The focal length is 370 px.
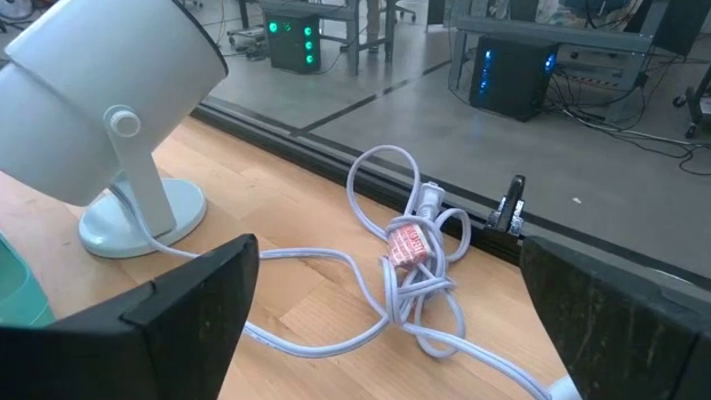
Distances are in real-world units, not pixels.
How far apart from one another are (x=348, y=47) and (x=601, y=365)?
3674 mm

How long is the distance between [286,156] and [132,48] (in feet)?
0.623

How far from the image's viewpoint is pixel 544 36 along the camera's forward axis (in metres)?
2.445

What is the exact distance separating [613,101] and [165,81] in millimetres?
3215

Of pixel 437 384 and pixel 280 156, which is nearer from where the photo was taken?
pixel 437 384

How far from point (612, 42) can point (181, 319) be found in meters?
2.860

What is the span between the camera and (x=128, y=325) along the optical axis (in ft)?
0.198

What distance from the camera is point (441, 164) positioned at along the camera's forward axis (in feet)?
6.962

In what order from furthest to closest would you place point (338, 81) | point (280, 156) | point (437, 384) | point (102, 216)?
point (338, 81)
point (280, 156)
point (102, 216)
point (437, 384)

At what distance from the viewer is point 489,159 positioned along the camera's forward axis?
2.141m

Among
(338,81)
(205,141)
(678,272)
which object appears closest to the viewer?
(205,141)

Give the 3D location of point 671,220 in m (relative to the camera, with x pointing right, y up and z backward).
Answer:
(1.429, -0.091, -1.663)

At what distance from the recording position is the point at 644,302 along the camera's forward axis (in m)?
0.065

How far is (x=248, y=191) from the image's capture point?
366 millimetres

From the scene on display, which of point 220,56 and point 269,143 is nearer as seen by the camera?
point 220,56

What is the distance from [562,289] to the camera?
0.282 feet

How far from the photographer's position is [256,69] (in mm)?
3490

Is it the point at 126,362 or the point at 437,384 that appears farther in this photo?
the point at 437,384

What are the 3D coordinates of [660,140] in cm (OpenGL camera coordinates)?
(188.8, 37.2, -228.4)

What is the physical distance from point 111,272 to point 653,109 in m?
3.355

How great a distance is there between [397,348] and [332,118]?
2.514 m

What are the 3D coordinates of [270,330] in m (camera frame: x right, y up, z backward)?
(-0.055, -0.084, -0.238)

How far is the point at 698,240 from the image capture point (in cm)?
154.6
